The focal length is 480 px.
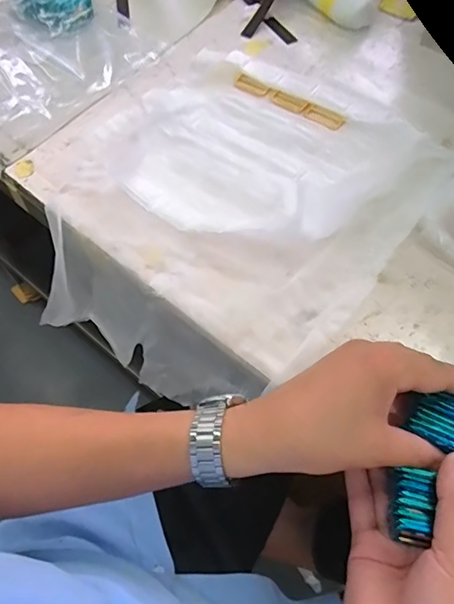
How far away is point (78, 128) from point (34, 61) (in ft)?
0.378

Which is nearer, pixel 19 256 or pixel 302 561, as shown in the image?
pixel 302 561

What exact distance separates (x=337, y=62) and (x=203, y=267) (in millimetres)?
334

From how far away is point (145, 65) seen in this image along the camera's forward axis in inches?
23.83

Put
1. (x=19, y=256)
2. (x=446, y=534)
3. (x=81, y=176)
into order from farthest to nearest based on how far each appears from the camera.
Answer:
(x=19, y=256) > (x=81, y=176) > (x=446, y=534)

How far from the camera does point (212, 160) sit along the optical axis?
51.9 centimetres

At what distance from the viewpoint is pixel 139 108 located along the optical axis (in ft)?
1.867

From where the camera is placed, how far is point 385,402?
0.296 m

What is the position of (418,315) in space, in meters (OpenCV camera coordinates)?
(0.171, 0.012, 0.429)

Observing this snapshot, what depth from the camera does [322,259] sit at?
1.455 ft

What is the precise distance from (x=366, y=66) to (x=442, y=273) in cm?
30.0

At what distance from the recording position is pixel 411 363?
302 mm

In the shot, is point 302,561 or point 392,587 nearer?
point 392,587

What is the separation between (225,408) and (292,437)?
5.2cm

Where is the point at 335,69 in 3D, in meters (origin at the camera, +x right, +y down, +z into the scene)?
(0.130, -0.276, 0.598)

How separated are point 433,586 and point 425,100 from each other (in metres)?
0.516

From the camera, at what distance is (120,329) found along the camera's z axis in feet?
1.688

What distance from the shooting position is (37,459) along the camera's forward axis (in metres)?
0.313

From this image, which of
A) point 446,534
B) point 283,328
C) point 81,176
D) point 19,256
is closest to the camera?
point 446,534

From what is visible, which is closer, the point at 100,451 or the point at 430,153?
the point at 100,451

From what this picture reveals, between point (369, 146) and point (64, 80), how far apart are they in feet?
1.163

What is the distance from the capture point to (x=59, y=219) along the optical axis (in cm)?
48.7

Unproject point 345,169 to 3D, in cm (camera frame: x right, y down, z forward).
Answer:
(12.0, -13.3, 49.9)
